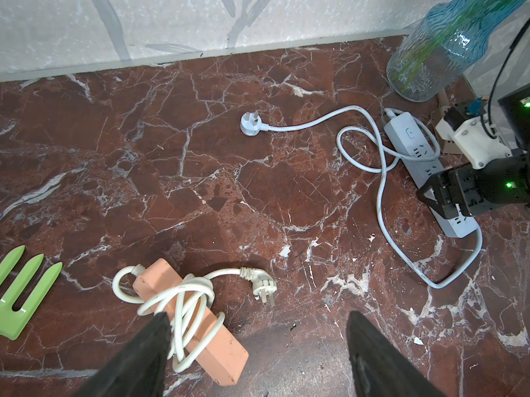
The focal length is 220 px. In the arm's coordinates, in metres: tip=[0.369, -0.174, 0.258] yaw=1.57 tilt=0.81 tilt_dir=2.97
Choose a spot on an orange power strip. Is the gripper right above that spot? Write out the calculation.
Orange power strip: pixel (217, 340)
Going straight down, the gripper lands at: (228, 291)
Error right in the image ≈ -0.014 m
Error up in the image ≈ -0.046 m
Image right, in the arm's axes = (cos(yaw), sin(yaw)) = (cos(1.57), sin(1.57)) = (0.001, 1.000)
Image up, in the arm's axes = (-sin(yaw), cos(yaw)) = (-1.000, 0.001)
Move = error right × image right + error up × image up = -0.014 × (0.001, 1.000) + (-0.046) × (-1.000, 0.001) = (0.046, -0.014) m
New position = tip + move = (0.369, -0.174) + (0.046, -0.014) = (0.415, -0.188) m
Length of the move = √(0.046² + (-0.014)²) = 0.048 m
Lined up (within 0.02 m)? 0.048 ≥ 0.02, so no
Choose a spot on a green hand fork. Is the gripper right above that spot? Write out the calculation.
Green hand fork: pixel (13, 292)
Going straight down, the gripper lands at: (228, 291)
Error right in the image ≈ -0.268 m
Error up in the image ≈ 0.002 m
Image right, in the arm's axes = (cos(yaw), sin(yaw)) = (cos(1.57), sin(1.57)) = (0.001, 1.000)
Image up, in the arm's axes = (-sin(yaw), cos(yaw)) = (-1.000, 0.001)
Move = error right × image right + error up × image up = -0.268 × (0.001, 1.000) + 0.002 × (-1.000, 0.001) = (-0.002, -0.268) m
New position = tip + move = (0.369, -0.174) + (-0.002, -0.268) = (0.367, -0.442) m
Length of the move = √((-0.002)² + (-0.268)²) = 0.268 m
Lined up (within 0.02 m)? 0.268 ≥ 0.02, so no
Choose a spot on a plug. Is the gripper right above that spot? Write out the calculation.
Plug: pixel (248, 123)
Going straight down, the gripper lands at: (228, 291)
Error right in the image ≈ 0.022 m
Error up in the image ≈ 0.253 m
Image right, in the arm's axes = (cos(yaw), sin(yaw)) = (cos(1.57), sin(1.57)) = (0.001, 1.000)
Image up, in the arm's axes = (-sin(yaw), cos(yaw)) = (-1.000, 0.001)
Move = error right × image right + error up × image up = 0.022 × (0.001, 1.000) + 0.253 × (-1.000, 0.001) = (-0.253, 0.022) m
New position = tip + move = (0.369, -0.174) + (-0.253, 0.022) = (0.116, -0.152) m
Length of the move = √((-0.253)² + 0.022²) = 0.254 m
Lined up (within 0.02 m)? 0.254 ≥ 0.02, so no
